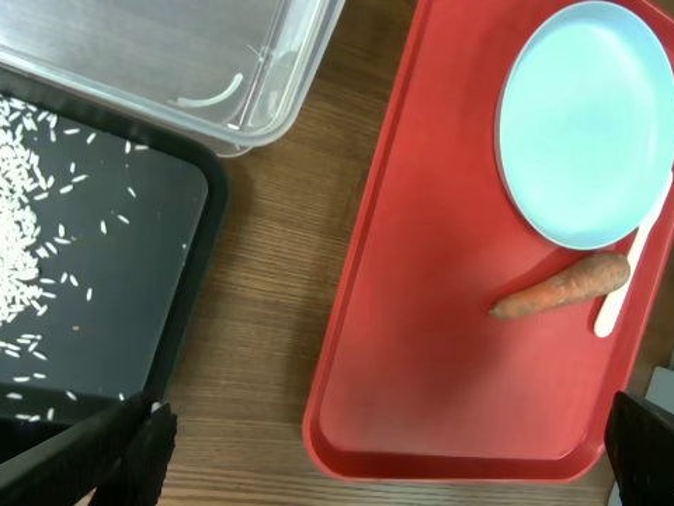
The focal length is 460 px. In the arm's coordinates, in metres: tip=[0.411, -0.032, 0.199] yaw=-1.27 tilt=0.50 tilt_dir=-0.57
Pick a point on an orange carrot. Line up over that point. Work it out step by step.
Orange carrot: pixel (596, 274)
Going straight down, the gripper lands at: (260, 262)
Gap right in the picture ≈ 0.252 m
Gap up in the picture ≈ -0.019 m
Picture right, in the arm's axes = (cos(yaw), sin(yaw)) = (cos(-1.27), sin(-1.27)) = (0.296, -0.955)
Picture up, in the arm's axes = (-sin(yaw), cos(yaw)) = (0.955, 0.296)
Move = gap right · picture right + gap up · picture up = 0.252 · (0.296, -0.955) + (-0.019) · (0.955, 0.296) = (0.056, -0.246) m
Target = tip + move = (0.411, -0.032) + (0.056, -0.246) = (0.467, -0.278) m
Length of the move = √(0.056² + (-0.246)²) = 0.252 m
Already lined up (within 0.02 m)? 0.252 ≥ 0.02, so no
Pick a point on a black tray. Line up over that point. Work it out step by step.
Black tray: pixel (113, 336)
Going straight down, the gripper lands at: (260, 262)
Gap right in the picture ≈ -0.083 m
Gap up in the picture ≈ -0.038 m
Picture right, in the arm's axes = (cos(yaw), sin(yaw)) = (cos(-1.27), sin(-1.27)) = (0.296, -0.955)
Picture up, in the arm's axes = (-sin(yaw), cos(yaw)) = (0.955, 0.296)
Move = gap right · picture right + gap up · picture up = -0.083 · (0.296, -0.955) + (-0.038) · (0.955, 0.296) = (-0.061, 0.068) m
Target = tip + move = (0.411, -0.032) + (-0.061, 0.068) = (0.350, 0.036) m
Length of the move = √((-0.061)² + 0.068²) = 0.091 m
Already lined up (within 0.02 m)? 0.091 ≥ 0.02, so no
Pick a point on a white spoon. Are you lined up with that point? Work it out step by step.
White spoon: pixel (608, 314)
Going straight down, the gripper lands at: (260, 262)
Gap right in the picture ≈ 0.296 m
Gap up in the picture ≈ -0.062 m
Picture right, in the arm's axes = (cos(yaw), sin(yaw)) = (cos(-1.27), sin(-1.27)) = (0.296, -0.955)
Picture up, in the arm's axes = (-sin(yaw), cos(yaw)) = (0.955, 0.296)
Move = gap right · picture right + gap up · picture up = 0.296 · (0.296, -0.955) + (-0.062) · (0.955, 0.296) = (0.028, -0.301) m
Target = tip + move = (0.411, -0.032) + (0.028, -0.301) = (0.439, -0.333) m
Length of the move = √(0.028² + (-0.301)²) = 0.302 m
Lined up (within 0.02 m)? 0.302 ≥ 0.02, so no
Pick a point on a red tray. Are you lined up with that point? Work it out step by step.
Red tray: pixel (459, 395)
Going straight down, the gripper lands at: (260, 262)
Gap right in the picture ≈ 0.149 m
Gap up in the picture ≈ -0.115 m
Picture right, in the arm's axes = (cos(yaw), sin(yaw)) = (cos(-1.27), sin(-1.27)) = (0.296, -0.955)
Picture up, in the arm's axes = (-sin(yaw), cos(yaw)) = (0.955, 0.296)
Move = gap right · picture right + gap up · picture up = 0.149 · (0.296, -0.955) + (-0.115) · (0.955, 0.296) = (-0.066, -0.176) m
Target = tip + move = (0.411, -0.032) + (-0.066, -0.176) = (0.345, -0.208) m
Length of the move = √((-0.066)² + (-0.176)²) = 0.188 m
Lined up (within 0.02 m)? 0.188 ≥ 0.02, so no
